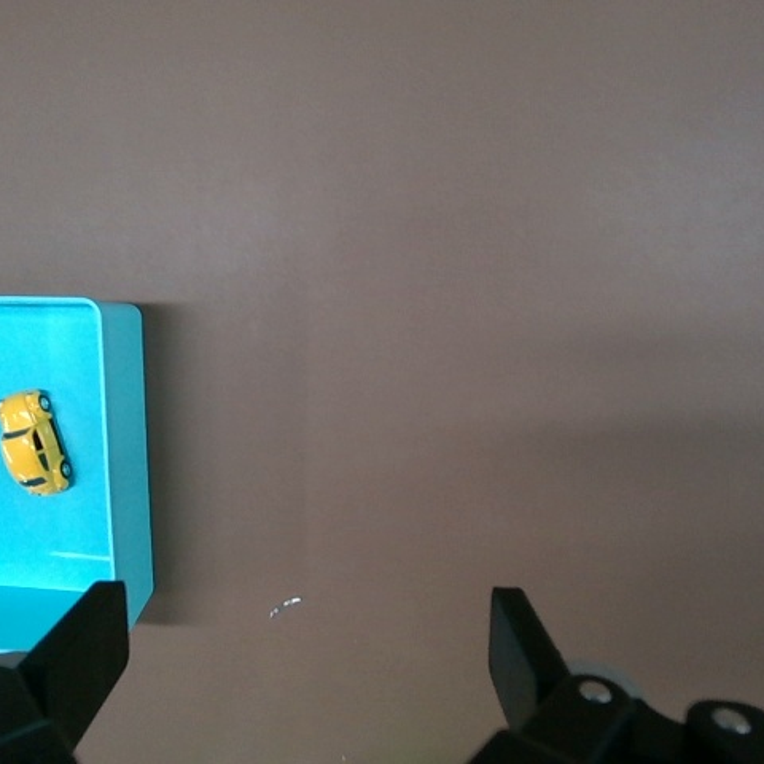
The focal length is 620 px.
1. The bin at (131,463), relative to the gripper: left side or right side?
left
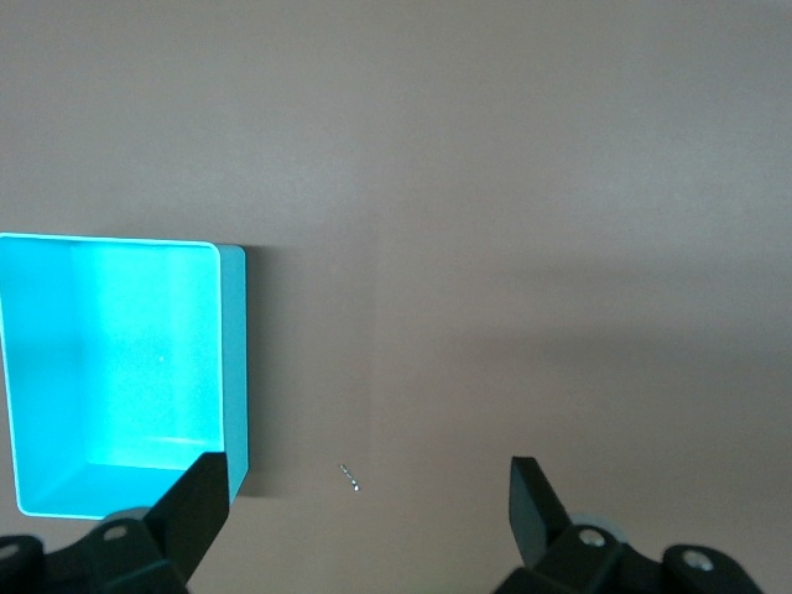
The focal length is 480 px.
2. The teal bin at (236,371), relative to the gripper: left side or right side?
left
